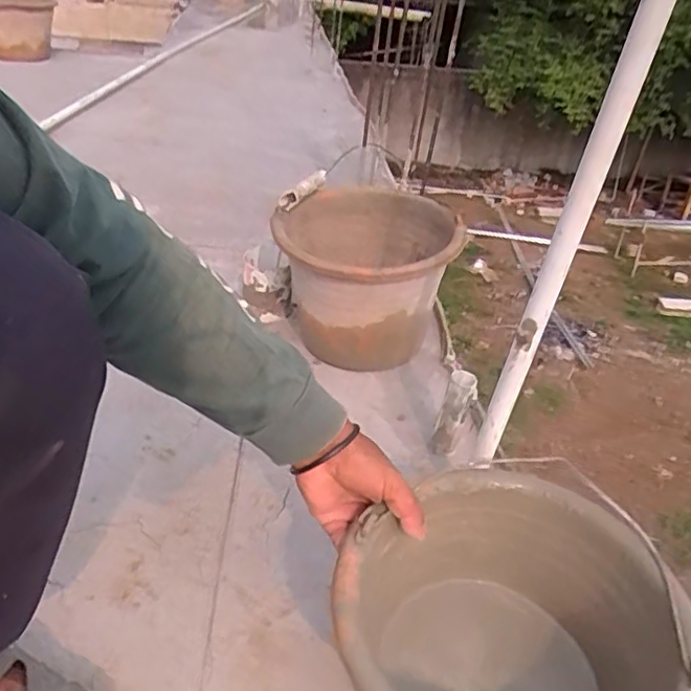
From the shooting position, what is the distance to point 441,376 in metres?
0.984

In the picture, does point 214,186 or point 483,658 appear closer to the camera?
point 483,658

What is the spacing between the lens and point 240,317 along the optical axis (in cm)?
45.8

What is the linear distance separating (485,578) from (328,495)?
17.9 centimetres

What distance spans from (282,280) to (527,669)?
676 mm

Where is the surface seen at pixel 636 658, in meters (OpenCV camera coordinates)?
(0.227, 0.245, 0.508)

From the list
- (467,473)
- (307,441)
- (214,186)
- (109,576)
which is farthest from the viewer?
(214,186)

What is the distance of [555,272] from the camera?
1.842 feet

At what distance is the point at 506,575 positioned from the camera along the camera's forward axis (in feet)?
1.918

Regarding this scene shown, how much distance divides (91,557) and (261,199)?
3.163 ft

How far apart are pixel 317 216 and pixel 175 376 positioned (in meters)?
0.635

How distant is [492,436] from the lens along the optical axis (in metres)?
0.675

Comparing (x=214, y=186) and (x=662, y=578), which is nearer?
(x=662, y=578)

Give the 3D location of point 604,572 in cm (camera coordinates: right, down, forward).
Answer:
(21.3, 18.6, 53.5)

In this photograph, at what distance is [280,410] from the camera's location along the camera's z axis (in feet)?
1.580

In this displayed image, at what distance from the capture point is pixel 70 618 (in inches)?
23.87

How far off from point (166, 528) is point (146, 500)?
49 millimetres

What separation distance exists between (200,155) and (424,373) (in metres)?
1.083

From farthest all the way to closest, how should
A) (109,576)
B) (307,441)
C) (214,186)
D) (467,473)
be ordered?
(214,186) > (109,576) > (467,473) > (307,441)

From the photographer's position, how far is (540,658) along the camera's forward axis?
53.9 centimetres

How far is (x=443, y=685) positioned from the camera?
51.3 centimetres

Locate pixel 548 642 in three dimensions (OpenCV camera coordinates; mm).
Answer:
(171, 251, 550)
